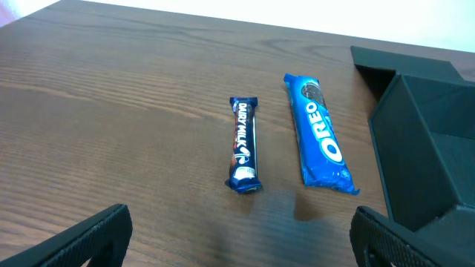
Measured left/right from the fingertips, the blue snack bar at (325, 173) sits 8.6 centimetres to the right.
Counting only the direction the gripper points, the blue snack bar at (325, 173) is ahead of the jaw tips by 12.8 centimetres.
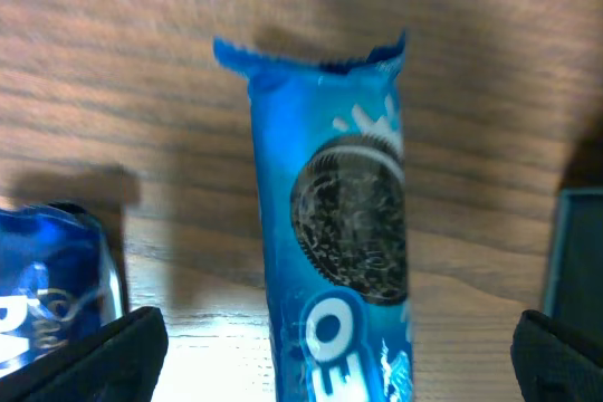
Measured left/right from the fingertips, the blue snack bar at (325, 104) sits 0.2 centimetres to the left.
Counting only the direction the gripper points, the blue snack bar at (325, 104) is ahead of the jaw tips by 1.9 centimetres.
